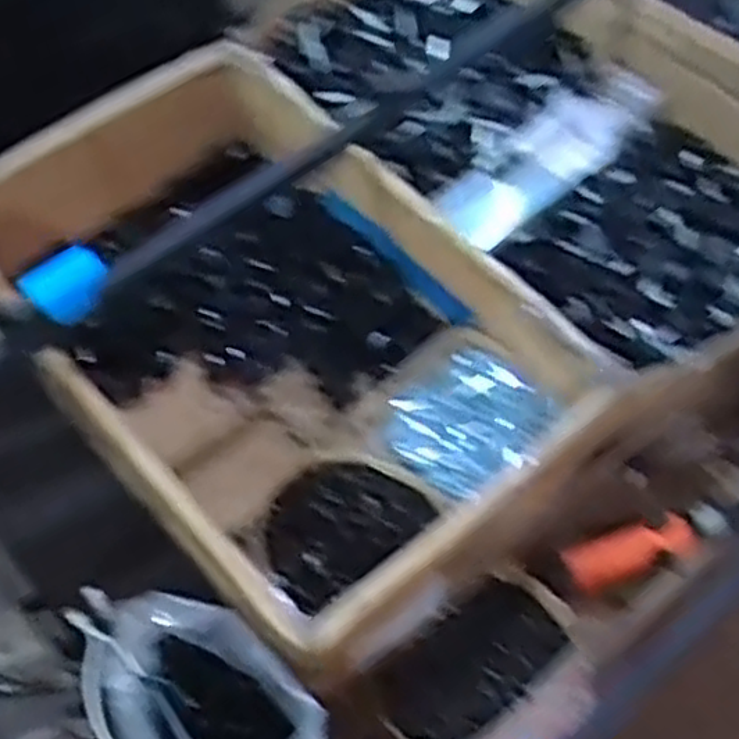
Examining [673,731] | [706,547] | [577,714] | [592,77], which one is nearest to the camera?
[577,714]

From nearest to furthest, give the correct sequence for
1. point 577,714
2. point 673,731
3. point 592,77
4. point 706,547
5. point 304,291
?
point 577,714 < point 706,547 < point 304,291 < point 592,77 < point 673,731

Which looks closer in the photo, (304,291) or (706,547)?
(706,547)

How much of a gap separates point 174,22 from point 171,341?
1.04 metres

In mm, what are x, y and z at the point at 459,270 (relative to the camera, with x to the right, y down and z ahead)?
(82, -90, 883)

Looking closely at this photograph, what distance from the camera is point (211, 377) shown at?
965 mm

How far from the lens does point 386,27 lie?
1.14 m

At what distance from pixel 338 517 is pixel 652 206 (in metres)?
0.49

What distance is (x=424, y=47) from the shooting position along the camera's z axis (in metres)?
1.15

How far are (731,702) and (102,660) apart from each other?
1.20 meters

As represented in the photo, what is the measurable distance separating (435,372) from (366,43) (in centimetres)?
43.9

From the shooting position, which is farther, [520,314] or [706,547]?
[706,547]

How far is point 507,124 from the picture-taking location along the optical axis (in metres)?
1.08

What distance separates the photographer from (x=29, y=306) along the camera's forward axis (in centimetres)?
70.0

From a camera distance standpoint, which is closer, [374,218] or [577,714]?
[577,714]

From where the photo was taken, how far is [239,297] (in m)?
0.97

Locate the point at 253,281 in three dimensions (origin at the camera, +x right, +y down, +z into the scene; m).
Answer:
(-0.118, -0.089, 0.977)

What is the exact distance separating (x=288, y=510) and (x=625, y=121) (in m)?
0.56

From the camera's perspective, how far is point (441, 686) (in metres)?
0.78

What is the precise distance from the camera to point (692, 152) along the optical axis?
40.85 inches

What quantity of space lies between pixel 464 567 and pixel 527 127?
1.731 ft

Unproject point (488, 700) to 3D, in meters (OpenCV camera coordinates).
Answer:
(0.097, 0.270, 0.766)

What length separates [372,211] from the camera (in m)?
0.95
